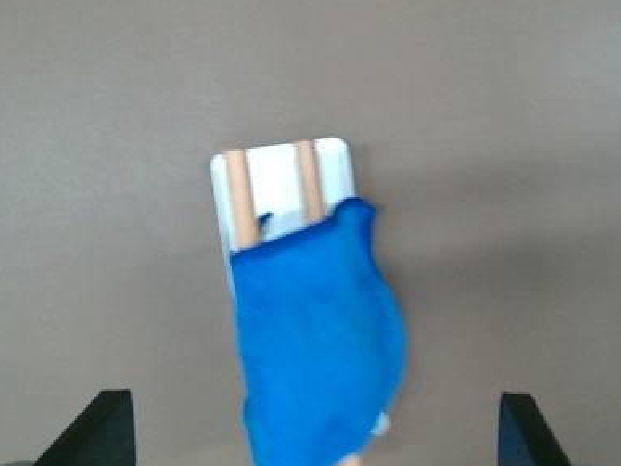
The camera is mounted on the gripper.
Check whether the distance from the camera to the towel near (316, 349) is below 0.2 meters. no
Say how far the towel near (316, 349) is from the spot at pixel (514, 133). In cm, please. around 24.8 centimeters
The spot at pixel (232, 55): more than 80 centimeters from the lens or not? no
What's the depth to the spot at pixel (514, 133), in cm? around 49.2 centimeters
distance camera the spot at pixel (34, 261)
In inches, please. around 20.1 inches
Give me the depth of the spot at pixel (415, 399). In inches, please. around 20.3 inches
